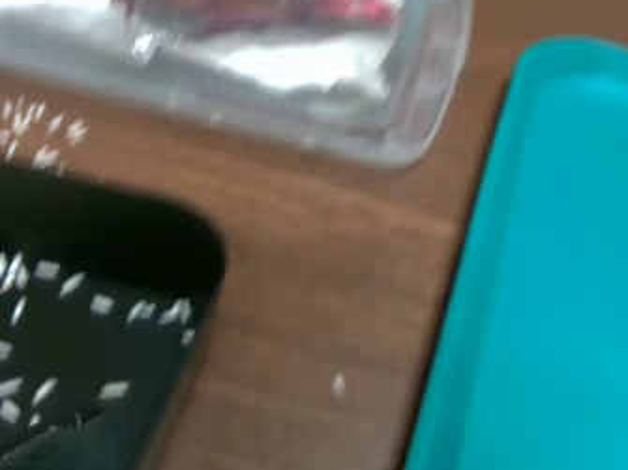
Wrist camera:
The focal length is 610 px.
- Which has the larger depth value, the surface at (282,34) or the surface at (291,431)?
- the surface at (282,34)
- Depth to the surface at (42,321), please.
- 20.9 cm
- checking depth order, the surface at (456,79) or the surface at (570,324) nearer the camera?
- the surface at (570,324)
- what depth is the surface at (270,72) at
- 27.8 cm
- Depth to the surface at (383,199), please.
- 25.5 cm
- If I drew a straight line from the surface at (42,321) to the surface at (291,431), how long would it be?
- 8.8 cm
